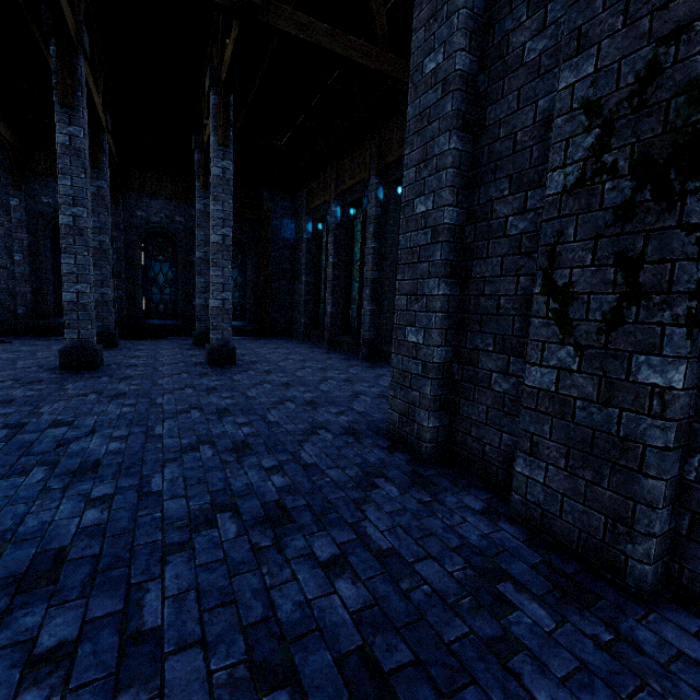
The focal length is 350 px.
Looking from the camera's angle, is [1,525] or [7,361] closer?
[1,525]

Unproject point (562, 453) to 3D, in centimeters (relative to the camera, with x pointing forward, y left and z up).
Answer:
(262, -159, -77)

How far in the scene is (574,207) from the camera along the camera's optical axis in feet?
8.25

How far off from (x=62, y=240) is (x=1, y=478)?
629cm

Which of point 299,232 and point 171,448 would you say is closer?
point 171,448

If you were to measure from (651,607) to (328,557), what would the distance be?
202 cm

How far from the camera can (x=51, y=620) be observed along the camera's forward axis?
187 cm

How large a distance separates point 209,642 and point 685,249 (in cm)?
334

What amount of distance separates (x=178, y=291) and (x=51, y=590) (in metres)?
15.2

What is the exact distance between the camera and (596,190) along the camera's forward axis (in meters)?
2.39

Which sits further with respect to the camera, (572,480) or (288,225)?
(288,225)

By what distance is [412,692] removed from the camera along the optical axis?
160cm

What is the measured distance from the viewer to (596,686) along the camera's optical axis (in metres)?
1.67

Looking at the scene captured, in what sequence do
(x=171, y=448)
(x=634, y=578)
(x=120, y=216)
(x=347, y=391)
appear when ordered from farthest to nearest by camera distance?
(x=120, y=216)
(x=347, y=391)
(x=171, y=448)
(x=634, y=578)

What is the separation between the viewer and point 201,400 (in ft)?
19.7

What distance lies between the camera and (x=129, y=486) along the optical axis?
322cm

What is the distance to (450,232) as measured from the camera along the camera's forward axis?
372cm

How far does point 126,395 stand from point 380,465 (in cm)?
482

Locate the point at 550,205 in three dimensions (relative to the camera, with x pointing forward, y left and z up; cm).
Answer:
(267, -153, 111)

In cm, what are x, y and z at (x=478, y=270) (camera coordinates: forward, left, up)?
(366, -134, 83)

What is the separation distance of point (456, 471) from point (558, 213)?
8.76 ft

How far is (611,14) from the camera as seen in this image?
2.29 m

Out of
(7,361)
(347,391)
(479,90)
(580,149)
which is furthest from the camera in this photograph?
(7,361)
